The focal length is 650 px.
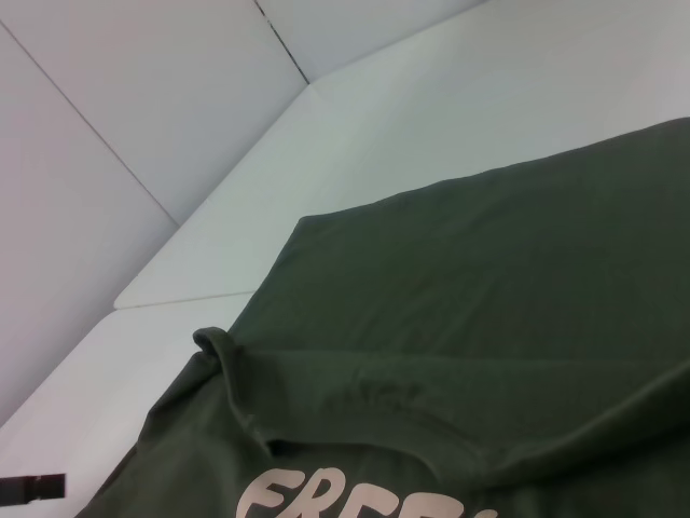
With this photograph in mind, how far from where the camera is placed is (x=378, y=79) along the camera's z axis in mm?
1011

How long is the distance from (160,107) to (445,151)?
547 mm

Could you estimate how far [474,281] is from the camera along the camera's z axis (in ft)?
1.532

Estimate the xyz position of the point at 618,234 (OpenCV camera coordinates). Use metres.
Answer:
(0.170, -0.016, 0.418)

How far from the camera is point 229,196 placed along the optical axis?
0.995 m

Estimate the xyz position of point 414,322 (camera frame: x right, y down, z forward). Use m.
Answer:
(0.046, 0.044, 0.471)

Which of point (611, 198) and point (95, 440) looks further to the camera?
point (95, 440)

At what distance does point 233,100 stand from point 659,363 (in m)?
0.931

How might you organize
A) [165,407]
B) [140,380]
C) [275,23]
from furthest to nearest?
1. [275,23]
2. [140,380]
3. [165,407]

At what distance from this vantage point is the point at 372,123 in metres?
0.874

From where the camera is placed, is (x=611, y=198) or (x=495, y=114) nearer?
(x=611, y=198)

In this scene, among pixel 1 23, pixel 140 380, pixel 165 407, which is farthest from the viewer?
pixel 1 23

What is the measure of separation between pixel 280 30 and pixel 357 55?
15.2 centimetres

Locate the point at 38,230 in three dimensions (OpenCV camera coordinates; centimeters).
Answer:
(-41.9, -4.0, 88.3)

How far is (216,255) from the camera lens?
2.710 feet

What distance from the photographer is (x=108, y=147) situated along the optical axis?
3.160 ft

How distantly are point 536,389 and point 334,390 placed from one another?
6.06 inches

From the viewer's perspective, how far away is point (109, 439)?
0.606 meters

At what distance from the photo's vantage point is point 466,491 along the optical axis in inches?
13.14

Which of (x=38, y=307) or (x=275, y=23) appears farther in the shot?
(x=275, y=23)

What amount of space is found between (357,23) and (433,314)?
77.9 cm

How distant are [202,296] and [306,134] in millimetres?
369

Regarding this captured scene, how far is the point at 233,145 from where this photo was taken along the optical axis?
1.119 meters
